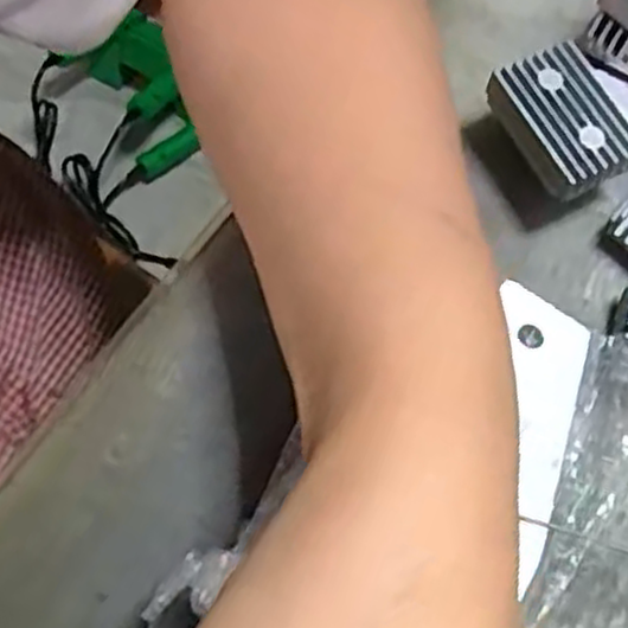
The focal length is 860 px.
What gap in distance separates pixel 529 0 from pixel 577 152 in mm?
89

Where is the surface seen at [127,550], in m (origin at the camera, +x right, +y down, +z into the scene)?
(-0.047, 0.059, 0.235)

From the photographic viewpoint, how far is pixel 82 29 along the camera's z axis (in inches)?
10.27

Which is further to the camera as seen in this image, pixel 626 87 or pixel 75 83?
pixel 75 83

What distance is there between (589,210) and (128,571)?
0.173 m

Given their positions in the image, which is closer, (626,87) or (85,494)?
(85,494)

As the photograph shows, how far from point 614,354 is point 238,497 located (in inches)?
4.40

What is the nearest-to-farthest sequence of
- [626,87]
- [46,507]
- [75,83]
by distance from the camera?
[46,507] → [626,87] → [75,83]

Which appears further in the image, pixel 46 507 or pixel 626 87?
pixel 626 87

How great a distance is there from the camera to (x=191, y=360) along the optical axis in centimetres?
25.3

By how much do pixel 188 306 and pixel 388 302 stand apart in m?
0.104

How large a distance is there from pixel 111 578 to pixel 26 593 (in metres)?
0.021

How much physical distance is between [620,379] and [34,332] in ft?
0.859

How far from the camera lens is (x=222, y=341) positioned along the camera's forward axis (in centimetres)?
25.4

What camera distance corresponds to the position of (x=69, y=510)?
0.236 m

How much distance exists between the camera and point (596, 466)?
23.3 cm

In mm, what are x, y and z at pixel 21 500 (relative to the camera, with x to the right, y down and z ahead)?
(-74, 47, 237)

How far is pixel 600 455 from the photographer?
234 millimetres

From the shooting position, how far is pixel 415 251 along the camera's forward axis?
0.175 meters

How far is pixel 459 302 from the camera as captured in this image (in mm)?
171

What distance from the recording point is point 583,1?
0.301 meters

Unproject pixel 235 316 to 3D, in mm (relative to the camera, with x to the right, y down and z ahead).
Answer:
(-23, 0, 256)

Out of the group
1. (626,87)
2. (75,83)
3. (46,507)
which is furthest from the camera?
(75,83)
